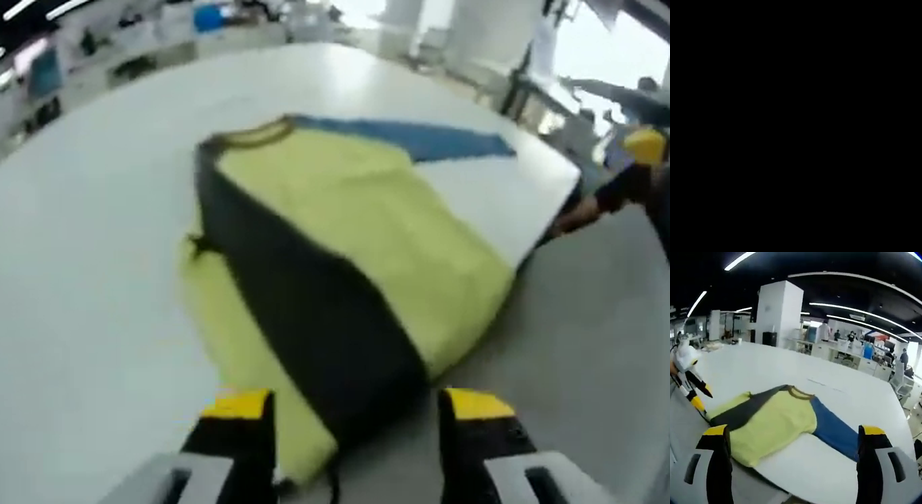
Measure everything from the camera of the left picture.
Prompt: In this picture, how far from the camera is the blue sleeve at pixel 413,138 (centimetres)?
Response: 45.1 centimetres

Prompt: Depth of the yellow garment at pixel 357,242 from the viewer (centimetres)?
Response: 27.8 centimetres

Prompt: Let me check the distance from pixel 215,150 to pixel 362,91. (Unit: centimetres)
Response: 40.1 centimetres

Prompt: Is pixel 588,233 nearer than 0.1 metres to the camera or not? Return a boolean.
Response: False

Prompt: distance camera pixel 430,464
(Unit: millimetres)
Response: 155 millimetres

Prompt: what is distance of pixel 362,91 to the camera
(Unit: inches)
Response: 23.5 inches

